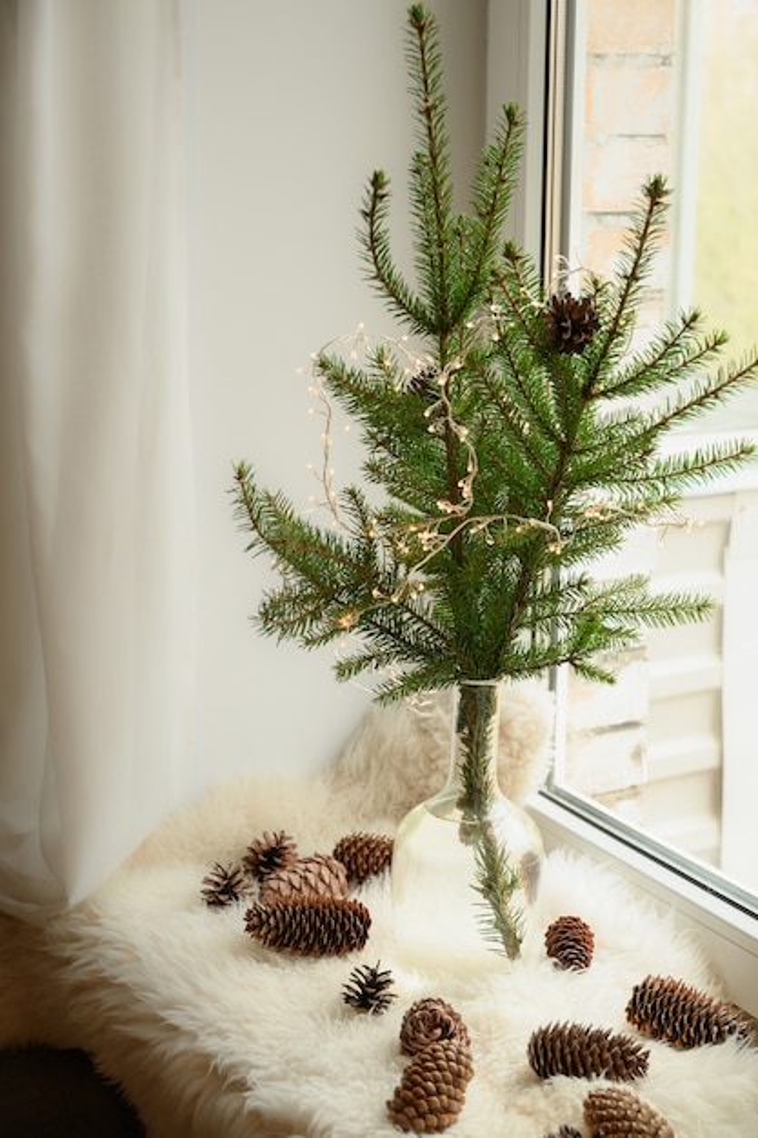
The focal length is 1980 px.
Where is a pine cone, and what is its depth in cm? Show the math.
Pixel: (311, 926)
Opposite edges: (246, 924), (369, 926)
Span in pixels = √((369 − 246)² + (926 − 924)²) = 123 px
Real span ≈ 10.6 cm
Distance from the camera = focal length × real span / span in pixels = 1980 × 10.6 / 123 = 170.6 cm
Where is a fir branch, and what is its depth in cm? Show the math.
Pixel: (631, 273)
Opposite edges: (591, 391), (662, 177)
Span in pixels = √((662 − 591)² + (391 − 177)²) = 225 px
Real span ≈ 16.5 cm
Distance from the camera = focal length × real span / span in pixels = 1980 × 16.5 / 225 = 145.2 cm
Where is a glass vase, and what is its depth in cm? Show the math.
Pixel: (464, 855)
Opposite edges: (453, 968), (486, 684)
Span in pixels = √((486 − 453)² + (968 − 684)²) = 286 px
Real span ≈ 23.5 cm
Distance from the camera = focal length × real span / span in pixels = 1980 × 23.5 / 286 = 162.7 cm
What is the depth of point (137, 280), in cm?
172.0
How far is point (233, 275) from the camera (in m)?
1.894
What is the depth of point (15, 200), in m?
1.704
